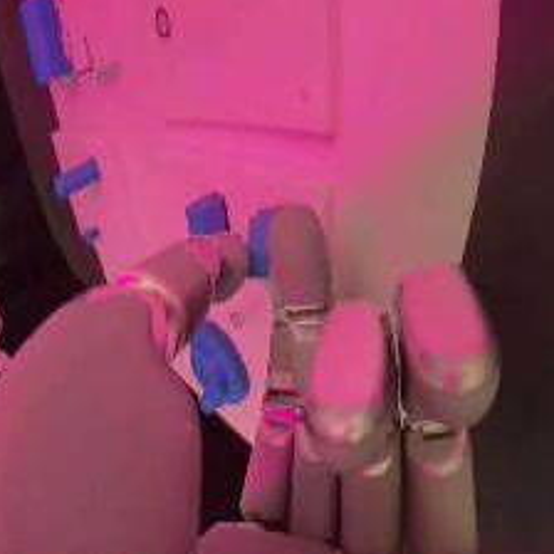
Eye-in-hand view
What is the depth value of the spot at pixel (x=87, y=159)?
10.3 inches or so.
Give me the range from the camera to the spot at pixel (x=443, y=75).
4.0 inches from the camera.
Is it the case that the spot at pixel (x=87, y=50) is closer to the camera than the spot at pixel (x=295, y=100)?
no
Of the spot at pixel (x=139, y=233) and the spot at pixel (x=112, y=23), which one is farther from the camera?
Looks like the spot at pixel (x=139, y=233).
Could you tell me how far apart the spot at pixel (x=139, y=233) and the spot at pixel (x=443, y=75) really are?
Around 9.2 inches.
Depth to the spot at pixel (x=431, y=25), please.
3.8 inches.
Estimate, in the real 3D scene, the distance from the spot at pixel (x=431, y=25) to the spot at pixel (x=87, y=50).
Straight line: 8.3 inches.
